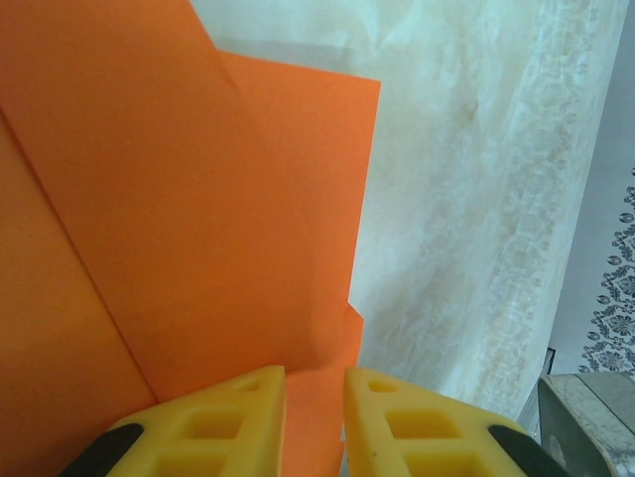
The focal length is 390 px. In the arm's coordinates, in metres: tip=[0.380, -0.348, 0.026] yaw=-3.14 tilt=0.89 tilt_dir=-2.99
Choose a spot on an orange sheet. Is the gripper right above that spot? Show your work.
Orange sheet: at (71, 380)
Spot straight below the gripper: (289, 370)
Offset right in the picture ≈ -0.046 m
Offset up in the picture ≈ 0.024 m (measured in the arm's xy plane; from this camera angle, the point appears below the landing spot)
Picture right, in the arm's axes = (cos(yaw), sin(yaw)) = (cos(-3.14), sin(-3.14)) = (-1.000, -0.002)
Picture up, in the arm's axes = (-sin(yaw), cos(yaw)) = (0.002, -1.000)
Move = offset right × picture right + offset up × picture up = -0.046 × (-1.000, -0.002) + 0.024 × (0.002, -1.000) = (0.046, -0.024) m
Goal = tip + move = (0.380, -0.348) + (0.046, -0.024) = (0.426, -0.372) m
Length of the move = √(0.046² + (-0.024)²) = 0.052 m
Lined up (within 0.02 m)? 0.052 ≥ 0.02, so no
